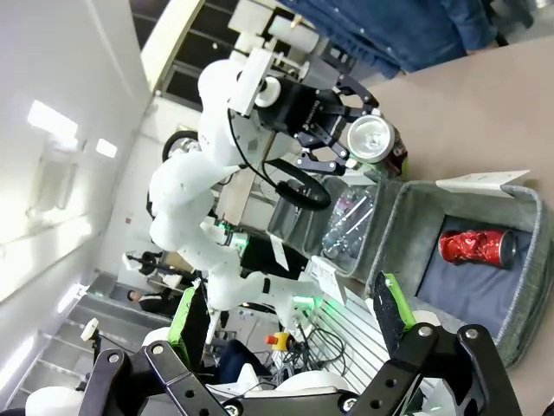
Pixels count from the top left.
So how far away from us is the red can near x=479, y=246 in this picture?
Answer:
0.40 m
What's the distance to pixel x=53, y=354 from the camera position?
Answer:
2.80 m
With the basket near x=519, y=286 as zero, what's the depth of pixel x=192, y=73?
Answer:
5.46 m
